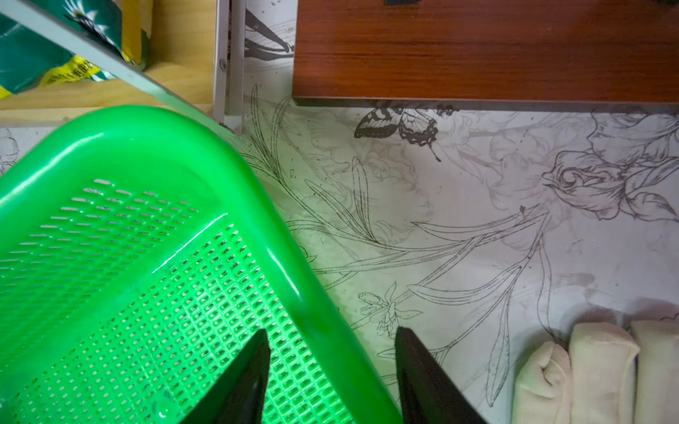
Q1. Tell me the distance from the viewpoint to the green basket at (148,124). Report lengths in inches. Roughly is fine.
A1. It's about 4 inches away.

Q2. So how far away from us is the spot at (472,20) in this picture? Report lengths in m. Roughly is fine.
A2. The spot at (472,20) sits about 0.16 meters away.

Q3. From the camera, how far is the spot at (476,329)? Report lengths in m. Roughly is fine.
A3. Depth: 0.17 meters.

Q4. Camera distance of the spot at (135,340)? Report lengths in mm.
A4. 193 millimeters or so.

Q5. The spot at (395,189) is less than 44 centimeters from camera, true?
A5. Yes.

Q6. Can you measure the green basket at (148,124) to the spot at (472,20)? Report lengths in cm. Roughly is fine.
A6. It comes to 20 centimeters.

